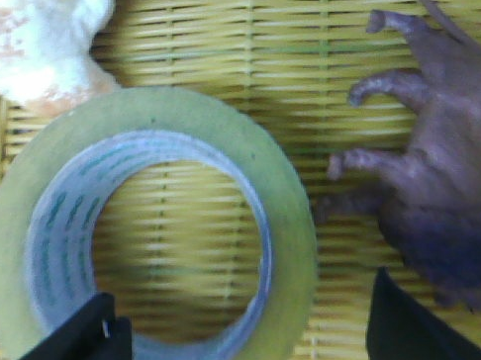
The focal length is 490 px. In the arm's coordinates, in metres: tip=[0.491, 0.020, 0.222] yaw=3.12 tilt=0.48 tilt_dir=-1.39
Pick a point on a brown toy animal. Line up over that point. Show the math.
Brown toy animal: pixel (432, 204)
Where the gripper would land: (260, 306)
Gap right in the picture ≈ 0.059 m
Gap up in the picture ≈ 0.032 m
Picture right, in the arm's axes = (cos(yaw), sin(yaw)) = (cos(3.12), sin(3.12)) = (-1.000, 0.022)
Picture up, in the arm's axes = (-sin(yaw), cos(yaw)) = (-0.022, -1.000)
Move = gap right * picture right + gap up * picture up = 0.059 * (-1.000, 0.022) + 0.032 * (-0.022, -1.000) = (-0.060, -0.031) m
Goal = tip + move = (0.491, 0.020) + (-0.060, -0.031) = (0.431, -0.011) m
Length of the move = sqrt((-0.060)^2 + (-0.031)^2) = 0.068 m
Lined up already (within 0.02 m)? 0.068 >= 0.02, so no
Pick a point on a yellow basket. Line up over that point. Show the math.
Yellow basket: pixel (275, 45)
Where the gripper would land: (260, 306)
Gap right in the picture ≈ 0.007 m
Gap up in the picture ≈ 0.104 m
Picture right, in the arm's axes = (cos(yaw), sin(yaw)) = (cos(3.12), sin(3.12)) = (-1.000, 0.022)
Picture up, in the arm's axes = (-sin(yaw), cos(yaw)) = (-0.022, -1.000)
Move = gap right * picture right + gap up * picture up = 0.007 * (-1.000, 0.022) + 0.104 * (-0.022, -1.000) = (-0.009, -0.104) m
Goal = tip + move = (0.491, 0.020) + (-0.009, -0.104) = (0.482, -0.084) m
Length of the move = sqrt((-0.009)^2 + (-0.104)^2) = 0.104 m
Lined up already (within 0.02 m)? 0.104 >= 0.02, so no
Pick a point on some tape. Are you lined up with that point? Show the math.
Tape: pixel (55, 189)
Where the gripper would land: (260, 306)
Gap right in the picture ≈ -0.067 m
Gap up in the picture ≈ 0.040 m
Picture right, in the arm's axes = (cos(yaw), sin(yaw)) = (cos(3.12), sin(3.12)) = (-1.000, 0.022)
Picture up, in the arm's axes = (-sin(yaw), cos(yaw)) = (-0.022, -1.000)
Move = gap right * picture right + gap up * picture up = -0.067 * (-1.000, 0.022) + 0.040 * (-0.022, -1.000) = (0.066, -0.041) m
Goal = tip + move = (0.491, 0.020) + (0.066, -0.041) = (0.557, -0.021) m
Length of the move = sqrt(0.066^2 + (-0.041)^2) = 0.078 m
Lined up (within 0.02 m)? 0.078 >= 0.02, so no
